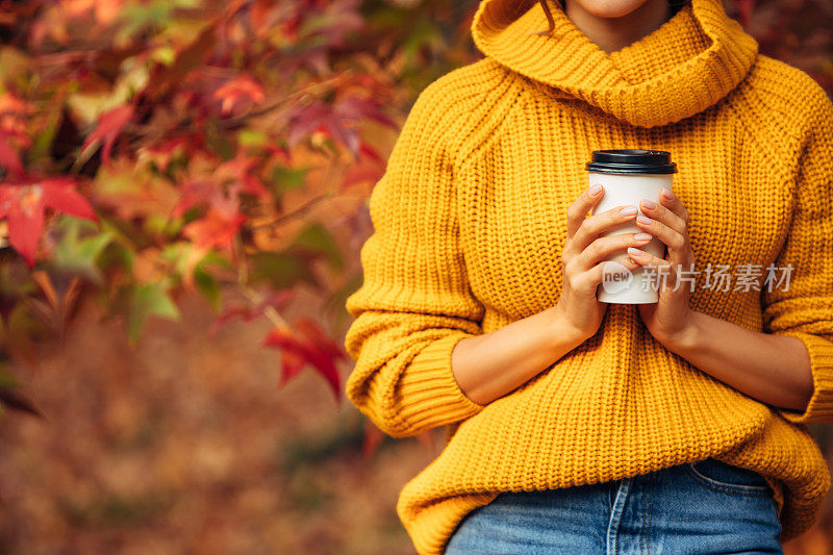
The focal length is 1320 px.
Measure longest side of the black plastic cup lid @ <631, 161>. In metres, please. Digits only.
0.09
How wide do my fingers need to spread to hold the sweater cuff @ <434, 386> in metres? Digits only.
0.10
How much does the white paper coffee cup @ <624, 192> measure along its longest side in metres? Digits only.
0.15
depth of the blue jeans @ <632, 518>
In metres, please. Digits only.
1.40
